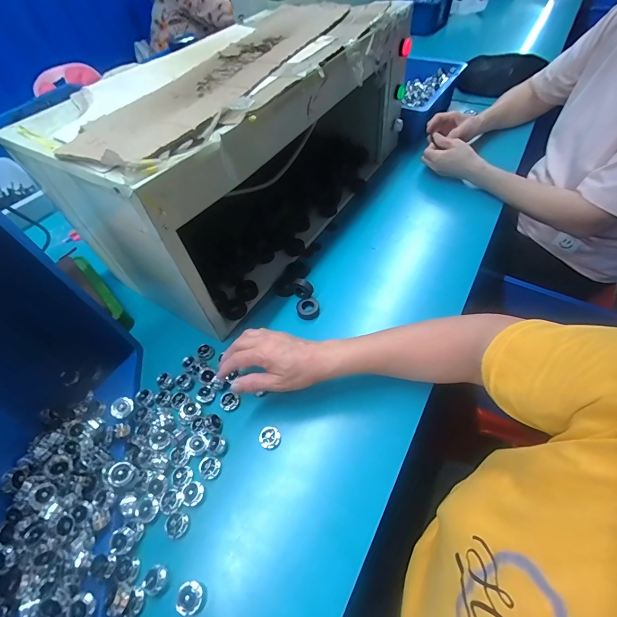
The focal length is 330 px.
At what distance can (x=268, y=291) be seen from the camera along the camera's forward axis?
586mm

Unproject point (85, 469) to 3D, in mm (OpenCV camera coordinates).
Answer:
(-264, 191, 388)

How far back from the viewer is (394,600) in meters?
0.473

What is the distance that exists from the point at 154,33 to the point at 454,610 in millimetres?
2587

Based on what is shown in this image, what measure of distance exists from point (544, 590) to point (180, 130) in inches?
19.63

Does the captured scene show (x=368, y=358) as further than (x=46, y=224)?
No

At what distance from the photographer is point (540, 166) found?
82.9 centimetres

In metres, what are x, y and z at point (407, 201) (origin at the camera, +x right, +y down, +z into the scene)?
(0.221, -0.239, 0.729)

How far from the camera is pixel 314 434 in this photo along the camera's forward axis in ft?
1.384

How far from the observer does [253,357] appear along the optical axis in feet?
1.305

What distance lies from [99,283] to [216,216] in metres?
0.253

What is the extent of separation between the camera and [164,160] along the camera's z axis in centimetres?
34.3

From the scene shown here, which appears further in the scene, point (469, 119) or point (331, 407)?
point (469, 119)

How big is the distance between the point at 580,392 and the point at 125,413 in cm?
49.5

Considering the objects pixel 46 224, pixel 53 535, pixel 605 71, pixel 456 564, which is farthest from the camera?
pixel 46 224

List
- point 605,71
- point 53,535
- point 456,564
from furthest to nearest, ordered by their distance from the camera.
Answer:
point 605,71, point 53,535, point 456,564

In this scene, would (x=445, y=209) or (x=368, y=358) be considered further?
(x=445, y=209)

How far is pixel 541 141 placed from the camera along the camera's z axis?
0.855 metres

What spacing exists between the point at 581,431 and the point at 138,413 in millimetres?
481

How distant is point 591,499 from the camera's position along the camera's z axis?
0.187 metres

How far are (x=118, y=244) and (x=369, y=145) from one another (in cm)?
59.9

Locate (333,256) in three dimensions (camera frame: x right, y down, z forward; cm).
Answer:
(4.8, -10.0, 63.4)

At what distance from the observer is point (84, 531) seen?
34.6 cm
